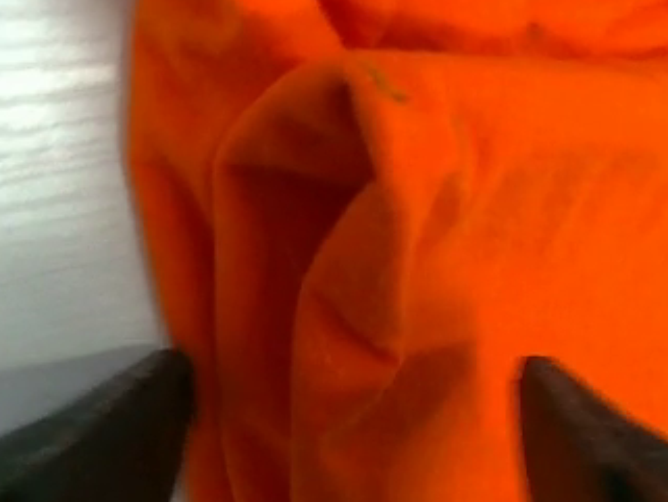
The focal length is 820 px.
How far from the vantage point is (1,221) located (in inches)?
5.23

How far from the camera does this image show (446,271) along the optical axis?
135 mm

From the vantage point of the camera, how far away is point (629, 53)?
0.644 feet

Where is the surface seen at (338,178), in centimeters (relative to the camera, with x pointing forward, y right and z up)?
(12.6, 0.1, 1.1)

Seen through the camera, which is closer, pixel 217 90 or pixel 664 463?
pixel 664 463

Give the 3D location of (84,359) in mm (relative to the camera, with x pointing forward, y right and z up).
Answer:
(143, -43, -19)

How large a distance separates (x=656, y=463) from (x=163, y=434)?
80 millimetres

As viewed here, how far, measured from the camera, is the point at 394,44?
14.1cm

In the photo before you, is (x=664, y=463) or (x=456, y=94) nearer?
(x=664, y=463)

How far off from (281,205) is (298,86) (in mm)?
24

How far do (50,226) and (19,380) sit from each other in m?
0.026

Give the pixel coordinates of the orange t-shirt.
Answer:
[540, 190]

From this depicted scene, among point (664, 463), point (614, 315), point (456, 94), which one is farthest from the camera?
point (614, 315)

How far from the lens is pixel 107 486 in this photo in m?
0.110

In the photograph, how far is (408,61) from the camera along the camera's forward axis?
112 mm

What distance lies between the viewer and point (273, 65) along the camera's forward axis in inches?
4.86

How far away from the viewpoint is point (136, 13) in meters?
0.137

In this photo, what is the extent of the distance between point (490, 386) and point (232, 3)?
81 millimetres
